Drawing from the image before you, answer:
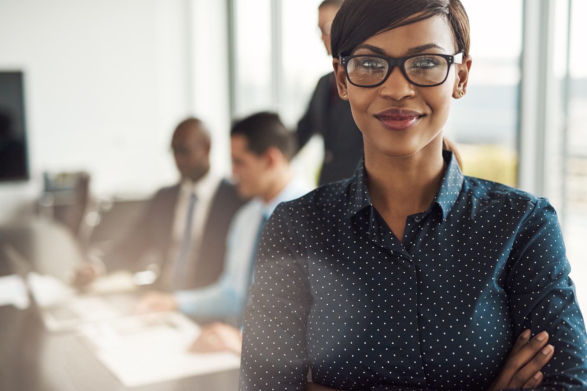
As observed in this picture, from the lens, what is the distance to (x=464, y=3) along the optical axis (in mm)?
1014

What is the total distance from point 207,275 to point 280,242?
183 cm

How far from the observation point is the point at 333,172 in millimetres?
1836

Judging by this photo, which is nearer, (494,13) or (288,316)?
(288,316)

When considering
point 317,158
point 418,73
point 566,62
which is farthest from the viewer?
point 317,158

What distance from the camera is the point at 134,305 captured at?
229 centimetres

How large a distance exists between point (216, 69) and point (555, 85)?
148 inches

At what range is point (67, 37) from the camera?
5.37m

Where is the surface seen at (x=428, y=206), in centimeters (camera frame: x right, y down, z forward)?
(25, 2, 101)

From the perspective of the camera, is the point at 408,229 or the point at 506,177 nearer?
the point at 408,229

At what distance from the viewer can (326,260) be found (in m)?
1.00

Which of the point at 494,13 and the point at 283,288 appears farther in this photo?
the point at 494,13

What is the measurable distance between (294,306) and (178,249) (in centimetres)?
205

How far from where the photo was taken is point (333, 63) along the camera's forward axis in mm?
1021

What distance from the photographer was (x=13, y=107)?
5180mm

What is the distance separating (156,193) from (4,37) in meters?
3.16

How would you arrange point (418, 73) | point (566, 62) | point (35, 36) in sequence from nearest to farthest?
point (418, 73)
point (566, 62)
point (35, 36)

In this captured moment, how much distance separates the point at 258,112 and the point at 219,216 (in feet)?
2.01

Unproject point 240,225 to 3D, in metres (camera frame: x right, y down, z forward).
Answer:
(-0.23, 0.13, 2.35)

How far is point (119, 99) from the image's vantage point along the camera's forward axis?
5680 mm

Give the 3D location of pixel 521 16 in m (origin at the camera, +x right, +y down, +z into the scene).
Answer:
(1.03, -0.81, 2.44)

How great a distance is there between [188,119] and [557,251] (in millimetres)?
2395

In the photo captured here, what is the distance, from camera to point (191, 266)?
2.86 metres
